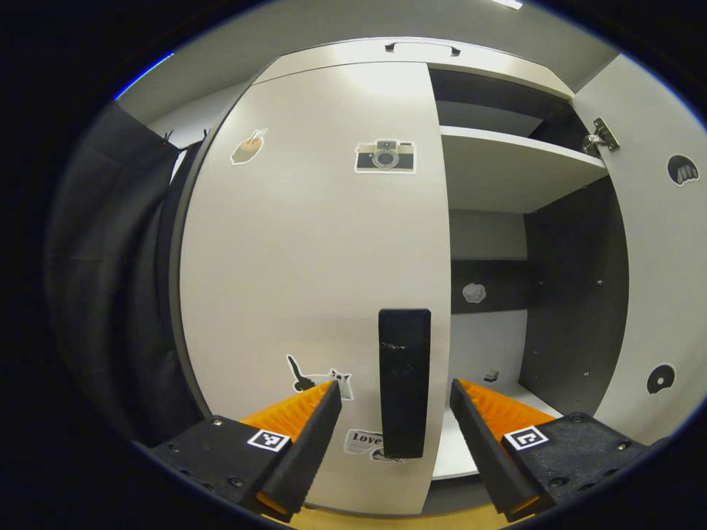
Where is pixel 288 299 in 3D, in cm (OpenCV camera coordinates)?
(-4.8, 2.8, 16.6)

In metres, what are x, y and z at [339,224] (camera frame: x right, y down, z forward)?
(-0.011, -0.032, 0.163)

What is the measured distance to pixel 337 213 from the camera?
6.45 inches

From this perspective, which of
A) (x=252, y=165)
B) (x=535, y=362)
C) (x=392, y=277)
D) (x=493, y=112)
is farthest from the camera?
(x=535, y=362)

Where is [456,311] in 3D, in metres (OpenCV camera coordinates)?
(0.206, 0.109, 0.433)

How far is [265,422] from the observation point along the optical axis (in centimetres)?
8.5

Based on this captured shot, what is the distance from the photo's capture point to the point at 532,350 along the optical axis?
0.35 meters

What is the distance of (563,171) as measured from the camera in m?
0.17

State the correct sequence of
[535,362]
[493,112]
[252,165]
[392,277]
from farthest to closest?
[535,362]
[493,112]
[252,165]
[392,277]

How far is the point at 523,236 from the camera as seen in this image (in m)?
0.41

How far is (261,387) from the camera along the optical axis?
0.547 feet

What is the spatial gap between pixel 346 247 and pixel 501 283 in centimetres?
40.2

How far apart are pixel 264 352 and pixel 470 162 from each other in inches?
11.40

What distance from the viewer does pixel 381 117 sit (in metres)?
0.17

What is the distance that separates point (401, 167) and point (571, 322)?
368 mm

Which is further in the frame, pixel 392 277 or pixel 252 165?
pixel 252 165

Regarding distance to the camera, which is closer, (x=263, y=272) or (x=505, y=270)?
(x=263, y=272)

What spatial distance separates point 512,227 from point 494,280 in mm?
138

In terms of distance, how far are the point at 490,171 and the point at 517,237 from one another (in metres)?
0.27

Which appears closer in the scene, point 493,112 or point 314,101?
point 314,101

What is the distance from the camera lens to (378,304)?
0.499 feet

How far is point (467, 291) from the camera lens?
0.43 meters

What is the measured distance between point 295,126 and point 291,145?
0.03 meters
